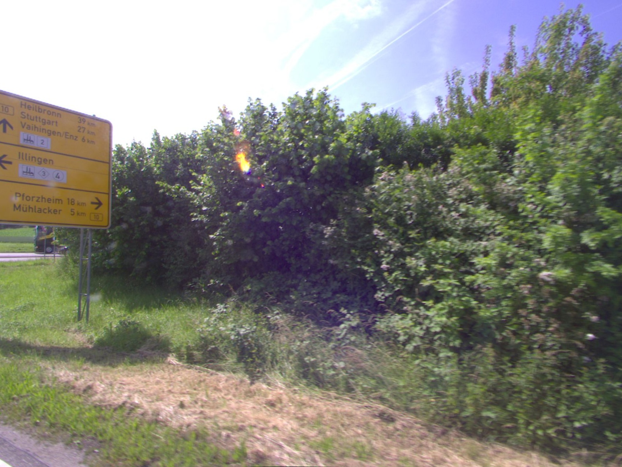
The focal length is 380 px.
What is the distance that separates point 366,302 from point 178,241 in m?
6.46

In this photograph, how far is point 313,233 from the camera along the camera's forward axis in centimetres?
815

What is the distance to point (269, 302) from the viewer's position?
7367mm

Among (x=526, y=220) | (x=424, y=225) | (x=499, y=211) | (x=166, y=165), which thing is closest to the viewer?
(x=526, y=220)

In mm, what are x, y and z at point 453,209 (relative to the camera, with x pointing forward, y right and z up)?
(6323, 2280, 360)

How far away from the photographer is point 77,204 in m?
8.31

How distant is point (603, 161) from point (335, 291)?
14.5ft

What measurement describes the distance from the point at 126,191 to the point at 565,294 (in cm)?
1071

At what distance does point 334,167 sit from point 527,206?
4147 millimetres

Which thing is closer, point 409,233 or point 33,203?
point 409,233

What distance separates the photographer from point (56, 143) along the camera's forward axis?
795 centimetres

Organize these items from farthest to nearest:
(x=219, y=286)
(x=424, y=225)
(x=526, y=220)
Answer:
(x=219, y=286)
(x=424, y=225)
(x=526, y=220)

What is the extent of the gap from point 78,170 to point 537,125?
8687mm

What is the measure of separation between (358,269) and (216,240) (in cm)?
452

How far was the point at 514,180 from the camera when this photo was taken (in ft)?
18.0

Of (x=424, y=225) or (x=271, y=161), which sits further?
(x=271, y=161)

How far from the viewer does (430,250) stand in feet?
21.1

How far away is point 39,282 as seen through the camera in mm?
13648

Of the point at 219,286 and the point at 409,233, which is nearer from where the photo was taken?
the point at 409,233

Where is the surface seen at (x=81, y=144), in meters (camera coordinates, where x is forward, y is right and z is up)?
(8.40, -5.23, 1.93)

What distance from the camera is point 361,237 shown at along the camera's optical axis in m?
6.83

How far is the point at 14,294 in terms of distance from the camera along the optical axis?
11.1m

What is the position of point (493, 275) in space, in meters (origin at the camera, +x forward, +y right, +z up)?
(4.95, 2.29, -0.51)
